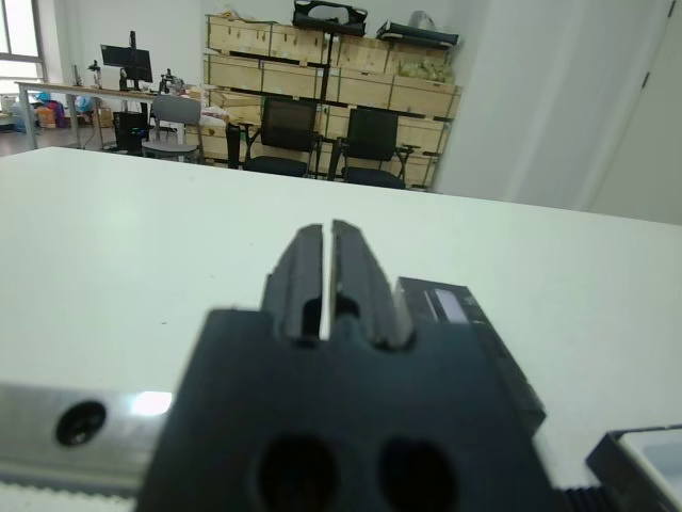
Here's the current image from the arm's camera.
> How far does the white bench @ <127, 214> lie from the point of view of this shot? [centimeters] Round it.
35
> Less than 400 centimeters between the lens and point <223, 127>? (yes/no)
Yes
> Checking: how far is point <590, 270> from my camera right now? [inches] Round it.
15
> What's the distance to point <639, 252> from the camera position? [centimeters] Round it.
48
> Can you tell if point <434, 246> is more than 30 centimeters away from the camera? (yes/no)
Yes
